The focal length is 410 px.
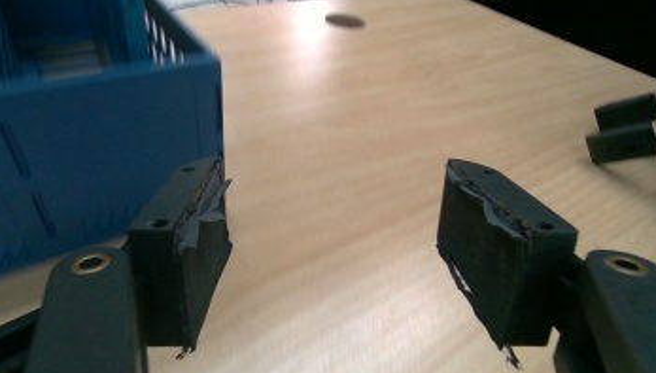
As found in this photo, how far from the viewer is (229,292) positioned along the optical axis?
7.42 inches

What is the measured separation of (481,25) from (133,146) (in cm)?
49.7

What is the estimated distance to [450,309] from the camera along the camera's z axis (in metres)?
0.201

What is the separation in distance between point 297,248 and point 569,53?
468 mm

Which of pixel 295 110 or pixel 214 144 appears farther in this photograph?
pixel 295 110

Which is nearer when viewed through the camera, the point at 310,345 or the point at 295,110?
the point at 310,345

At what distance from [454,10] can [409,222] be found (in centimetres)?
44.9

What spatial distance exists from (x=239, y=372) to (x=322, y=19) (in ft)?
1.373

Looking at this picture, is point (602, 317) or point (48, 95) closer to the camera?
point (602, 317)

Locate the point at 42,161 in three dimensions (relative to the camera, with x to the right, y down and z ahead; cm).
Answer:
(-11.9, -1.0, 16.4)

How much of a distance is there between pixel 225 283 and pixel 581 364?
0.502 ft

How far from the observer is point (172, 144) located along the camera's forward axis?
0.195 meters

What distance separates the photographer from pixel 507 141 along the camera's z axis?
33.1 cm

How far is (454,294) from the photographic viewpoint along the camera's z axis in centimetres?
20.8

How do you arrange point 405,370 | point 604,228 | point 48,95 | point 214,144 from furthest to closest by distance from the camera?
1. point 604,228
2. point 214,144
3. point 405,370
4. point 48,95

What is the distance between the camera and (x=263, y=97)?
0.326 meters

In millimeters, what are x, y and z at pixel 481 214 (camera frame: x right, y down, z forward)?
(33, 6, 90)

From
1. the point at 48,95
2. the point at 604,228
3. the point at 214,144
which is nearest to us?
the point at 48,95

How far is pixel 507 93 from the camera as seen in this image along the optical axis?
0.396 meters

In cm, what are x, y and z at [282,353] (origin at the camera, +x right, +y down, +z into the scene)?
(-1.9, 7.0, 17.1)

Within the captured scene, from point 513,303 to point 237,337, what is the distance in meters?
0.126

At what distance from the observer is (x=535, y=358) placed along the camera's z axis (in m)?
0.188

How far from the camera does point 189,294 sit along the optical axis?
0.079m
